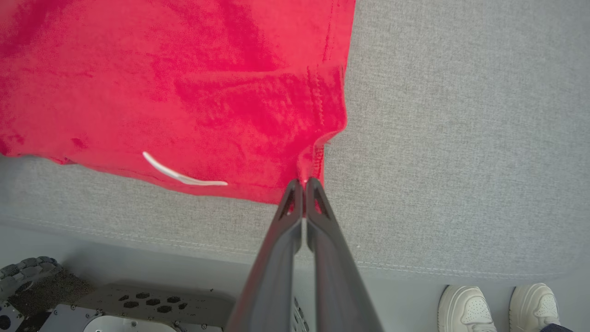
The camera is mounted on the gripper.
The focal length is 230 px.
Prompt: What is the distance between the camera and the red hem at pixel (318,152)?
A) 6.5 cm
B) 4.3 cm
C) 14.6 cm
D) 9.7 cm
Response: C

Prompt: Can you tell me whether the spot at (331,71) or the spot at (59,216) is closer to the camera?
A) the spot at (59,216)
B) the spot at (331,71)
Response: B

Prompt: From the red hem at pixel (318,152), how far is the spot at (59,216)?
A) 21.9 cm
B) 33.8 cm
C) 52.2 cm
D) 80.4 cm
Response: A

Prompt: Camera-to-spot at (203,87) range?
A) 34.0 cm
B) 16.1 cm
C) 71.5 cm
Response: B

